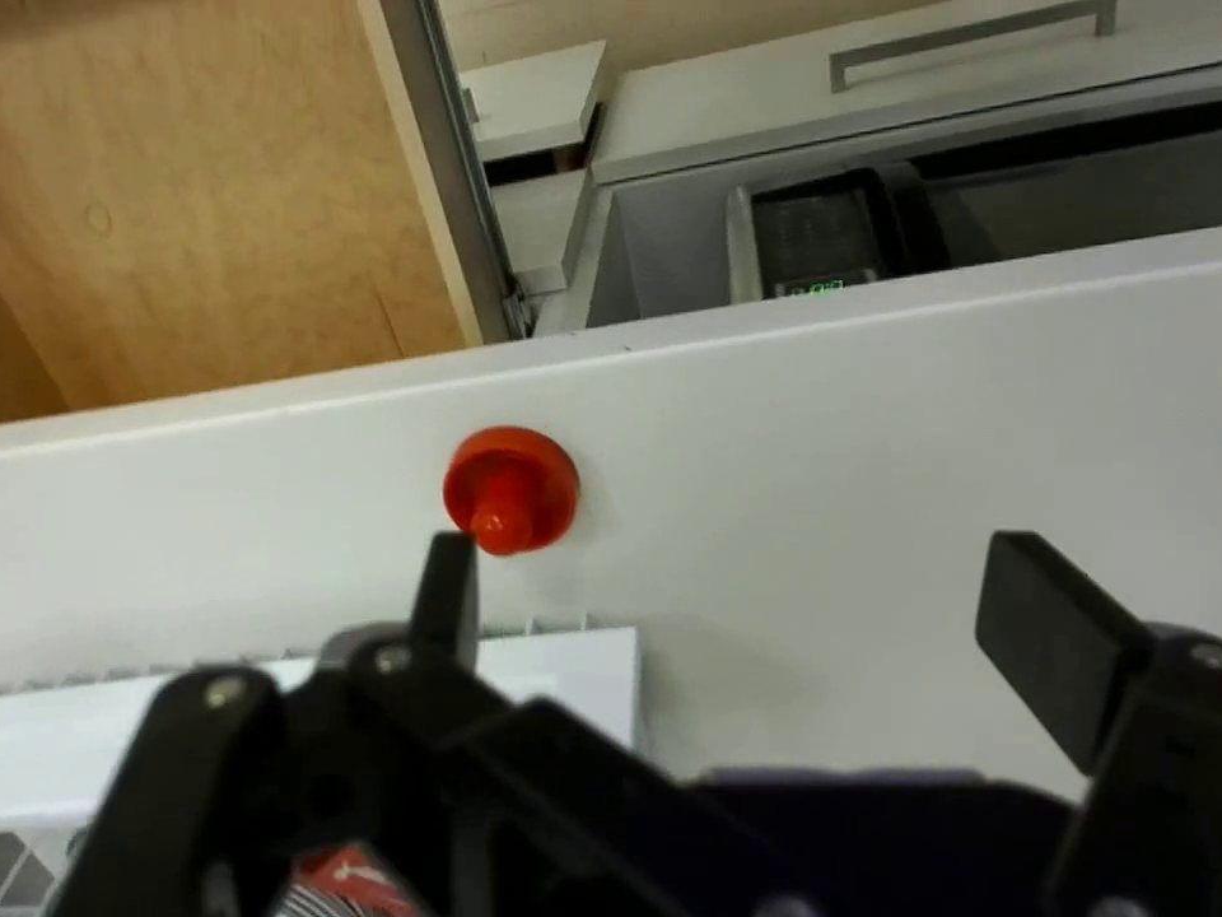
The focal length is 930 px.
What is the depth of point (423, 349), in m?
0.68
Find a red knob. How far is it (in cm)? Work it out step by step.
Location: (513, 475)
Opposite edges: (443, 491), (577, 491)
Span in the image = 577 - 443 = 134 px
Real span ≈ 7.5 cm
Depth = focal length * real span / span in the image = 930 * 7.5 / 134 = 52.1 cm
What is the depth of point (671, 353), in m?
0.47
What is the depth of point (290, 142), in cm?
60.2
